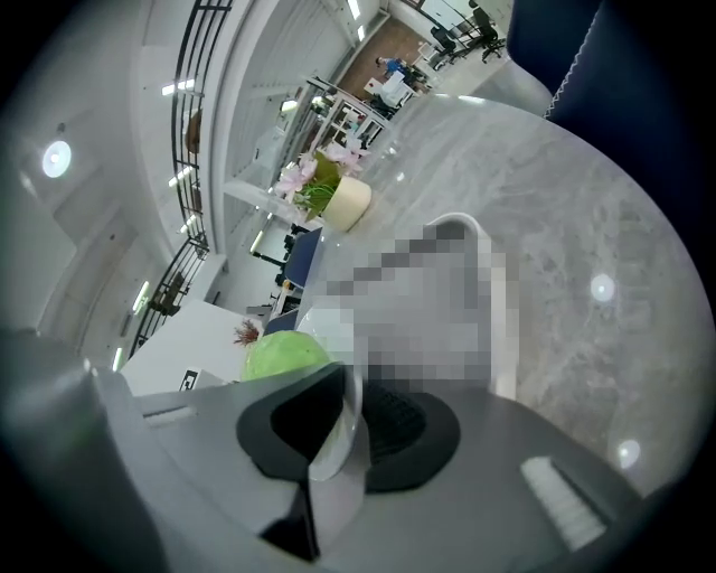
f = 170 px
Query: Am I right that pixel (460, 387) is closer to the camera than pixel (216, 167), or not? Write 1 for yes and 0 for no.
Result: 1
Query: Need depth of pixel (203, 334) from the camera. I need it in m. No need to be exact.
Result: 2.1 metres
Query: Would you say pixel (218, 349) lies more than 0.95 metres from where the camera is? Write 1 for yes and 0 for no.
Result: 1
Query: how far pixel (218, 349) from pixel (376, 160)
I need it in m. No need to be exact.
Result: 3.2 metres
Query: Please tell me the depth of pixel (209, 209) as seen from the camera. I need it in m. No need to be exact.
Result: 2.7 metres
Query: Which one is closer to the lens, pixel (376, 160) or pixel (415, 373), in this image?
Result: pixel (415, 373)
